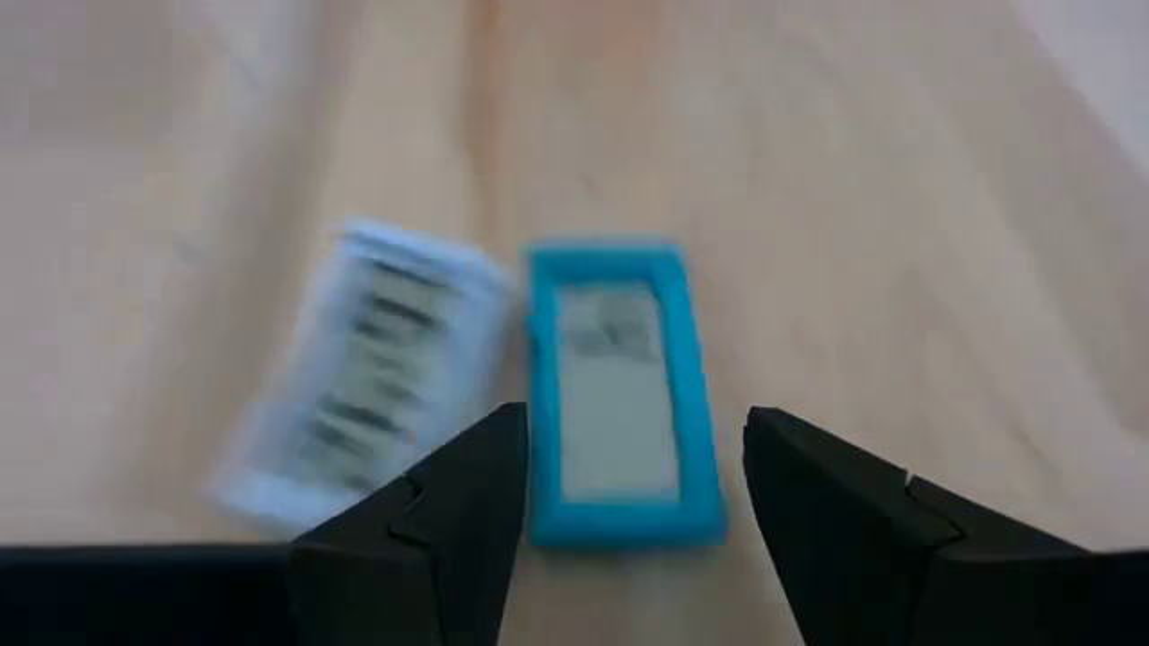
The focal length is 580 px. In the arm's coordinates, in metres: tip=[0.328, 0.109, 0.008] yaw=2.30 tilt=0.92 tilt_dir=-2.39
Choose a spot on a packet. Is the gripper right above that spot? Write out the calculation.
Packet: pixel (611, 395)
Spot straight below the gripper: (634, 431)
Gap right in the picture: about -0.004 m
Gap up in the picture: about 0.008 m
Picture right, in the arm's axes = (cos(yaw), sin(yaw)) = (cos(2.30), sin(2.30)) = (-0.666, 0.746)
Picture up, in the arm's axes = (-sin(yaw), cos(yaw)) = (-0.746, -0.666)
Move = gap right * picture right + gap up * picture up = -0.004 * (-0.666, 0.746) + 0.008 * (-0.746, -0.666) = (-0.003, -0.008) m
New position = tip + move = (0.328, 0.109) + (-0.003, -0.008) = (0.325, 0.101) m
Length of the move = sqrt((-0.003)^2 + (-0.008)^2) = 0.009 m
Lined up (within 0.02 m)? 0.009 < 0.02, so yes
